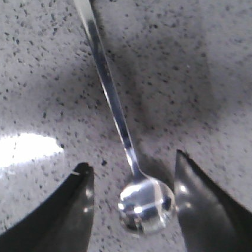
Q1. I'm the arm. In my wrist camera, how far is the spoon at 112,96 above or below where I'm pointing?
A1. Up 1.5 cm

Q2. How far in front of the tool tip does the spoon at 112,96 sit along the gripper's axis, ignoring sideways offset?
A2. Roughly 6.4 cm

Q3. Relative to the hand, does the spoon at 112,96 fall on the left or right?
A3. Left

